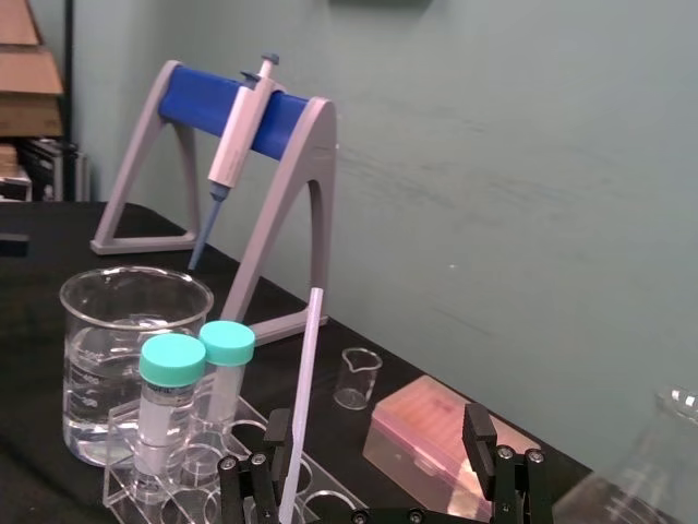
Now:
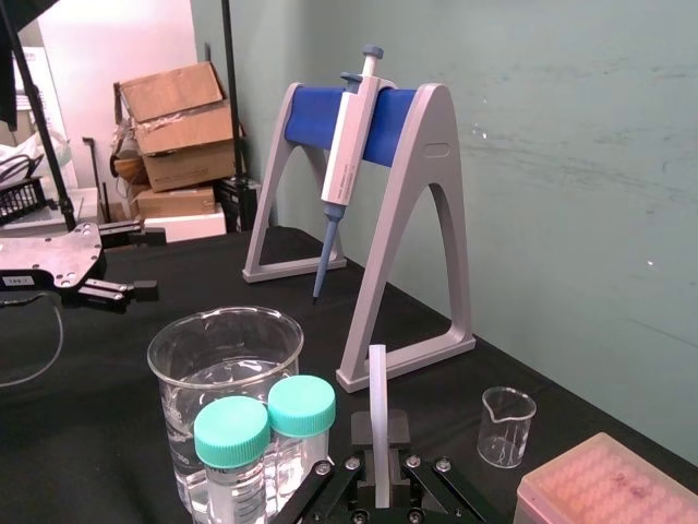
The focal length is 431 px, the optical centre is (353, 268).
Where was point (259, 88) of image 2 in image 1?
[90, 45]
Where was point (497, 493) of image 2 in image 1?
[353, 425]
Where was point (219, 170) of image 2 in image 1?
[28, 127]
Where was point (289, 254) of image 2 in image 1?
[139, 231]
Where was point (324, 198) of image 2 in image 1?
[212, 178]
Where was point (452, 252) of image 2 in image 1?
[318, 240]
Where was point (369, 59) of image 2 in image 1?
[266, 62]
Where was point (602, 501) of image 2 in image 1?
[427, 415]
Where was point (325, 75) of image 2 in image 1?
[179, 53]
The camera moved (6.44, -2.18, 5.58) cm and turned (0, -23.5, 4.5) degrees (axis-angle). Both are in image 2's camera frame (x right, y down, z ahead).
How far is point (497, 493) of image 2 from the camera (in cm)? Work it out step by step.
Same point in image 1: (353, 425)
Lens distortion: small
With the camera's turn undone = (353, 425) rotated by (0, 23.5, -4.5) degrees = (555, 432)
Shift in y = 432 - 493 = -61 px
Pixels from centre = 432 - 268 = 164 px
Depth = (focal length * move down - pixels from centre * move ahead) / shift = (431 * (-2.18) - 164 * 5.58) / (-61) = (-939.58 - 915.12) / (-61) = -1854.7 / (-61) = 30.4 cm
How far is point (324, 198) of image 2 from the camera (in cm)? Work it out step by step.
Same point in image 1: (212, 178)
Lens distortion: small
With the camera's turn undone = (212, 178) rotated by (0, 23.5, -4.5) degrees = (387, 186)
Shift in x = 387 - 324 = 63 px
Pixels from centre = 387 - 353 = 34 px
Depth = (focal length * move right - pixels from centre * move ahead) / shift = (431 * 6.44 - 34 * 5.58) / 63 = (2775.64 - 189.72) / 63 = 2585.92 / 63 = 41.0 cm
